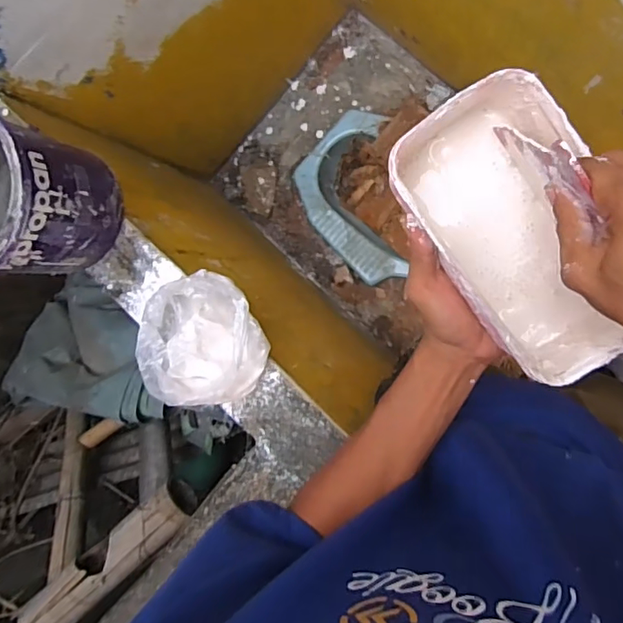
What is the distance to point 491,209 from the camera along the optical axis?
36.8cm

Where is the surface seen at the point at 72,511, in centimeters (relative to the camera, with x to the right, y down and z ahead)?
(-44.4, 37.0, 106.5)

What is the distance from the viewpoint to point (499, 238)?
37.0cm

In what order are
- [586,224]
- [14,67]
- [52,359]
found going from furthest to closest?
[52,359] → [14,67] → [586,224]

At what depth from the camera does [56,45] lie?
786 millimetres

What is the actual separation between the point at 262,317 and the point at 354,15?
0.932 meters

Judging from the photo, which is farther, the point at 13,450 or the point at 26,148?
the point at 13,450

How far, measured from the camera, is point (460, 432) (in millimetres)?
459

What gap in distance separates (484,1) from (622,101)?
28.6 cm

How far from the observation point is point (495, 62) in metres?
1.001

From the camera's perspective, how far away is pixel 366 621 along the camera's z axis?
0.929 feet

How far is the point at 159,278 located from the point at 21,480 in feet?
2.790

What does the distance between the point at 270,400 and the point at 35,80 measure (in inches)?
23.94

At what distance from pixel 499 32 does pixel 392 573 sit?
3.028 ft

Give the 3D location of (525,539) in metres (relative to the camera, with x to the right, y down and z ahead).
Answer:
(0.140, 0.146, 0.342)

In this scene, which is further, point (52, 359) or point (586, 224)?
point (52, 359)

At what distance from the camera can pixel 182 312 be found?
0.669 meters

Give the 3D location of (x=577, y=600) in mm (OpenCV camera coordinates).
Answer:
(139, 148, 274)

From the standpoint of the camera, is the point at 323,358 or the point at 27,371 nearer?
the point at 323,358

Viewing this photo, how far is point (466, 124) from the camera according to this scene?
363mm

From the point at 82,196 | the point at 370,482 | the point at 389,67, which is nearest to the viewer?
the point at 370,482

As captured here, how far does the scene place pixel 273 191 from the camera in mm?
1398

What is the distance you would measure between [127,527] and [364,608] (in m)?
0.687
